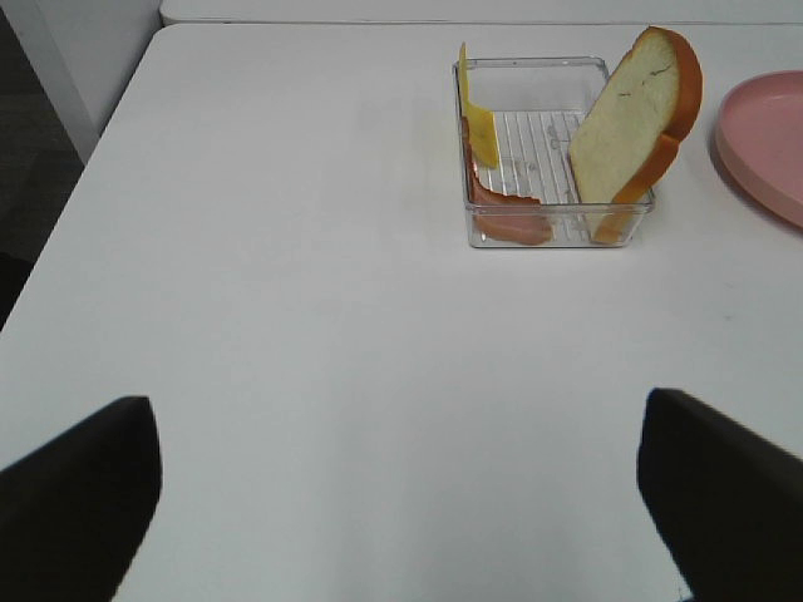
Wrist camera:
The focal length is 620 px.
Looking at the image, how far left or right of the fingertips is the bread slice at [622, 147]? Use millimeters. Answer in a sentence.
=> Measured left/right from the fingertips, the bread slice at [622, 147] sits 165 millimeters to the right.
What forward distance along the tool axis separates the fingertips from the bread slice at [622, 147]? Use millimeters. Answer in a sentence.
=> The forward distance from the fingertips along the approach axis to the bread slice at [622, 147] is 345 millimeters.
